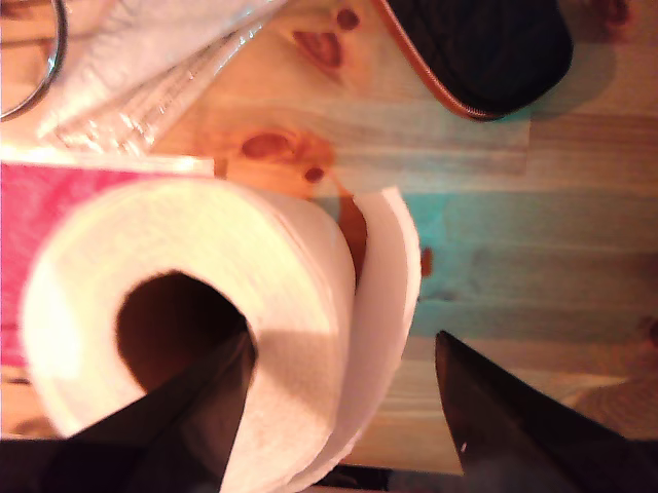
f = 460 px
(1) How far off is point (86, 47) from whoever took this picture, in inches? No need to be exact.
Solution: approximately 13 inches
(2) What is the direct line distance between point (12, 381) and point (86, 47), in inches? No need to be exact.
Solution: approximately 10 inches
(3) Quick one: depth of point (418, 299), in inches? No need to be exact.
Solution: approximately 14 inches
(4) Give me the range from the camera to point (6, 298). Use inches. No need to be exact.
Solution: approximately 14 inches
(5) Quick check: how far is point (359, 158) from point (586, 45), in inches? No need to be exact.
Solution: approximately 7 inches
(6) Tell me the distance from the viewpoint to point (586, 45). Use inches. No need to be exact.
Solution: approximately 13 inches
(7) How far off is point (35, 96) from whoever took this picture, in inches? No need to be exact.
Solution: approximately 14 inches
